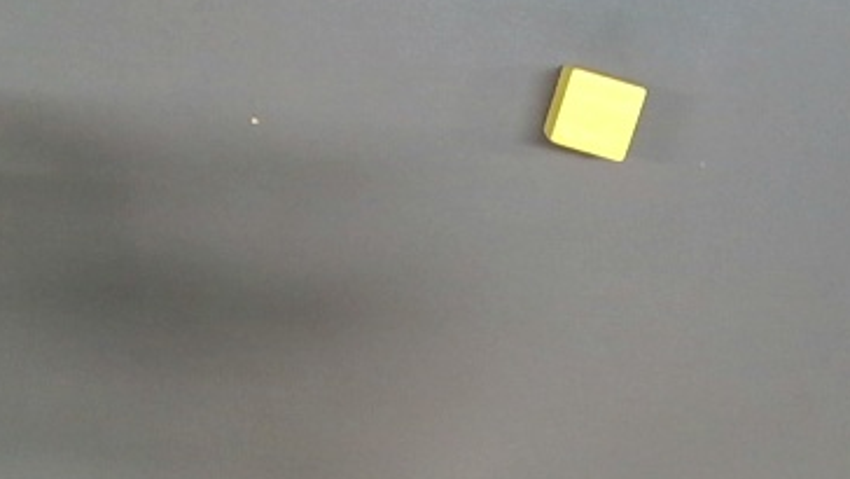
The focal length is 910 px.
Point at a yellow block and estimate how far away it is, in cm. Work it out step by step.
Location: (598, 108)
Edge pixels: (552, 101), (634, 126)
Apparent size = √((634 − 552)² + (126 − 101)²) = 86 px
Real size ≈ 5.5 cm
Depth = focal length × real size / apparent size = 910 × 5.5 / 86 = 58.2 cm
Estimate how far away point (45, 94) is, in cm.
62.6
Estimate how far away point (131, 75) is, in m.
0.622
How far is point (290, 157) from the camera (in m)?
0.634
